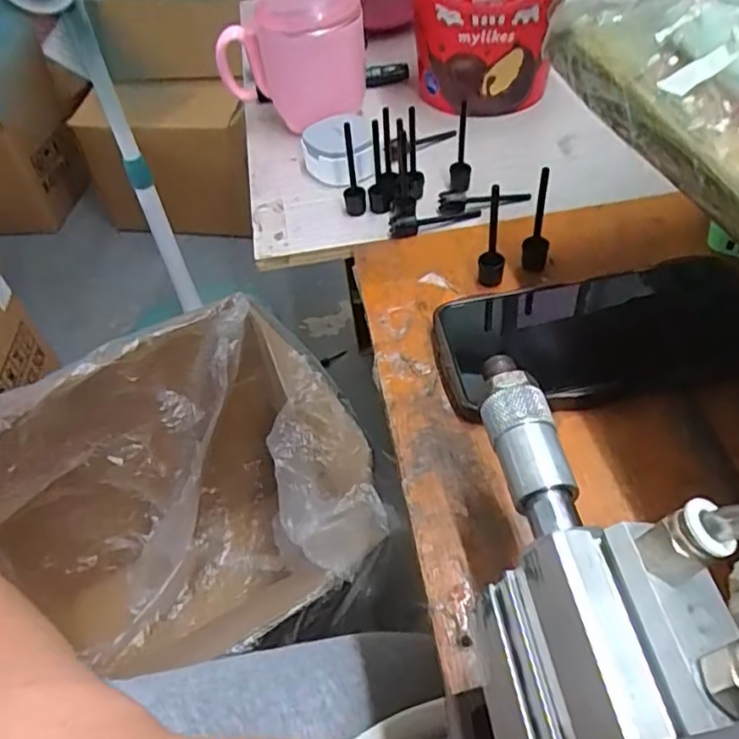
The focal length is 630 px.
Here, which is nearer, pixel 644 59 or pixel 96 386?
pixel 644 59

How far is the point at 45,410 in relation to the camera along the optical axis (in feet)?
2.37

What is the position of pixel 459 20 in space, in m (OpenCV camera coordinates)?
(0.065, -0.250, 0.447)

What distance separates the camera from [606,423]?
0.983 ft

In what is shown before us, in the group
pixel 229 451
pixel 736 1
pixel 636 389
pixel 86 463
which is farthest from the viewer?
pixel 229 451

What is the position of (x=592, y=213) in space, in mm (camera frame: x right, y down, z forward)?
(143, -100, 399)

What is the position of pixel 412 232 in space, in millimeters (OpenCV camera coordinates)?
(28, -89, 406)

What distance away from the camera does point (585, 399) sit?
300mm

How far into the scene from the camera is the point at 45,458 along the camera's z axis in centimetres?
76.1

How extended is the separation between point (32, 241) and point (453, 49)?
1.53m

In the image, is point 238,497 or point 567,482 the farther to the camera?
point 238,497

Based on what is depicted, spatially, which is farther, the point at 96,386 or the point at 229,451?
the point at 229,451

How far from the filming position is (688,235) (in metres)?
0.38

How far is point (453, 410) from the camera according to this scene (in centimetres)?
31.1

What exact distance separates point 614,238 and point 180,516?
0.79 meters

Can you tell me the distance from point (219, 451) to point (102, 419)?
19.1cm

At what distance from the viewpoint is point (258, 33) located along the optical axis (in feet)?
1.50

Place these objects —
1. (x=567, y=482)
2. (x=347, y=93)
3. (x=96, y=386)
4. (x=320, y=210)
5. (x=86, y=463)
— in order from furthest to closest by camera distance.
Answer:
1. (x=86, y=463)
2. (x=96, y=386)
3. (x=347, y=93)
4. (x=320, y=210)
5. (x=567, y=482)

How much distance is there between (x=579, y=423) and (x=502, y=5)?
30.9 centimetres

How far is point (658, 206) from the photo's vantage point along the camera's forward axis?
39.7cm

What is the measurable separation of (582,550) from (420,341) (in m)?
0.20

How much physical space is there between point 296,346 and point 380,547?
261 millimetres

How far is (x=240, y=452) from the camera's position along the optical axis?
94.2 centimetres
